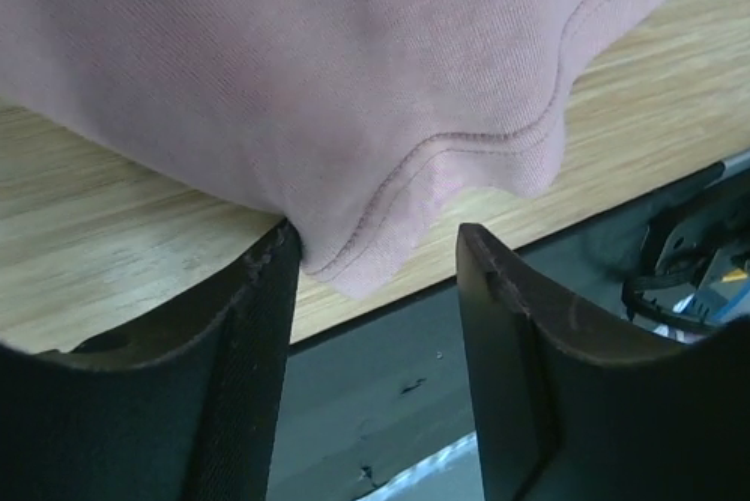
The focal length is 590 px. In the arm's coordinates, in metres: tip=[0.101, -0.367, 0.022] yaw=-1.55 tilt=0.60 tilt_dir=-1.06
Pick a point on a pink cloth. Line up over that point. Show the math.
Pink cloth: pixel (329, 12)
Going straight down, the gripper lands at: (379, 237)
Error right in the image ≈ -0.009 m
Error up in the image ≈ 0.059 m
Image right, in the arm's axes = (cos(yaw), sin(yaw)) = (cos(-1.55), sin(-1.55)) = (0.021, -1.000)
Image up, in the arm's axes = (-sin(yaw), cos(yaw)) = (1.000, 0.021)
Move = error right * image right + error up * image up = -0.009 * (0.021, -1.000) + 0.059 * (1.000, 0.021) = (0.059, 0.010) m
Target = tip + move = (0.101, -0.367) + (0.059, 0.010) = (0.160, -0.357) m
Distance to move = sqrt(0.059^2 + 0.010^2) = 0.060 m
Lined up already (within 0.02 m)? 0.060 >= 0.02, so no
